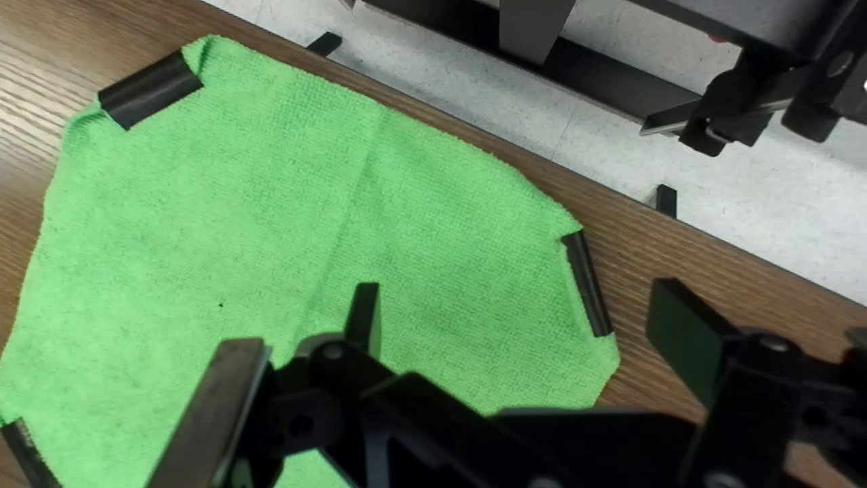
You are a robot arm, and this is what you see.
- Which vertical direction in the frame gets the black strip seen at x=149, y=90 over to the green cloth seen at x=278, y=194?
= down
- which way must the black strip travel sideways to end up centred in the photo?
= right
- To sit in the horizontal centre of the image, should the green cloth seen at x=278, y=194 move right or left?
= right
